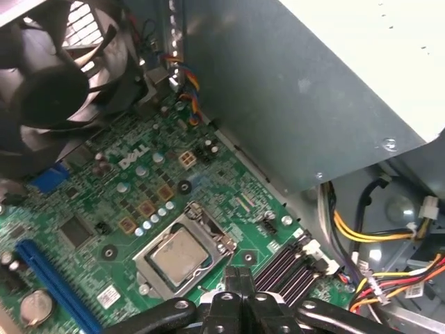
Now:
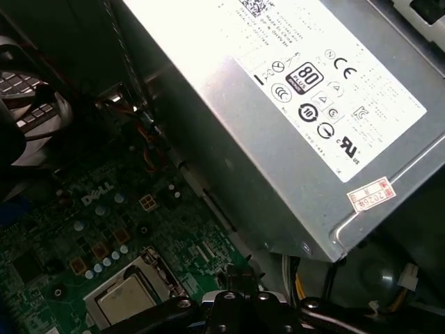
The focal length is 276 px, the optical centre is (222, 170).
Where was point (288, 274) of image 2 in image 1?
[327, 213]
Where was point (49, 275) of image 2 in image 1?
[98, 237]
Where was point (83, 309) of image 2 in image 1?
[134, 269]
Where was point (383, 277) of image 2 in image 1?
[404, 213]
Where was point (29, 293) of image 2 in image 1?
[81, 256]
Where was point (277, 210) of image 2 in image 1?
[362, 114]
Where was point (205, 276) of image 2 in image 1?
[248, 225]
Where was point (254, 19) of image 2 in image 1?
out of view
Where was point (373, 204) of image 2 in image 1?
out of view
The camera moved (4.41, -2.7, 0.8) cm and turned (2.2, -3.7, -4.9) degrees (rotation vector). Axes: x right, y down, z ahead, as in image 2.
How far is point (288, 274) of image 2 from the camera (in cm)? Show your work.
Match in image 1: (327, 213)
Lens distortion: small
Corrected for the turn = (327, 213) rotated by (-2.2, 3.7, 4.9) degrees = (344, 235)
Disparity in x = 344 - 288 = 56 px
Pixels from centre = 344 - 222 = 122 px
Depth = (focal length * move right - pixels from centre * move ahead) / disparity = (276 * 4.41 - 122 * 0.8) / 56 = (1217.16 - 97.6) / 56 = 1119.56 / 56 = 20.0 cm
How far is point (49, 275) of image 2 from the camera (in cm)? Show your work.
Match in image 1: (98, 237)
Lens distortion: small
Corrected for the turn = (98, 237) rotated by (-2.2, 3.7, 4.9) degrees = (112, 236)
Disparity in x = 112 - 49 = 63 px
Pixels from centre = 112 - 222 = -110 px
Depth = (focal length * move right - pixels from centre * move ahead) / disparity = (276 * 4.41 - (-110) * 0.8) / 63 = (1217.16 - (-88)) / 63 = 1305.16 / 63 = 20.7 cm
